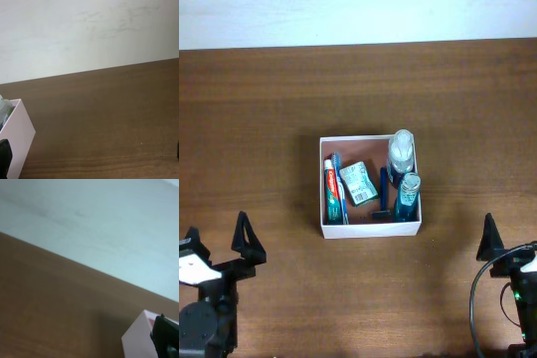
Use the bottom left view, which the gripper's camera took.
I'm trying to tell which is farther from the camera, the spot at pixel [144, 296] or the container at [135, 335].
The more distant is the spot at pixel [144, 296].
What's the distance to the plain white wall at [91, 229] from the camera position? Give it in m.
0.578 m.
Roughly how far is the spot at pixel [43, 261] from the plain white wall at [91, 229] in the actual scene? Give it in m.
Close to 0.205 m.
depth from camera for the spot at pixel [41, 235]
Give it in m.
Somewhere near 0.592 m.
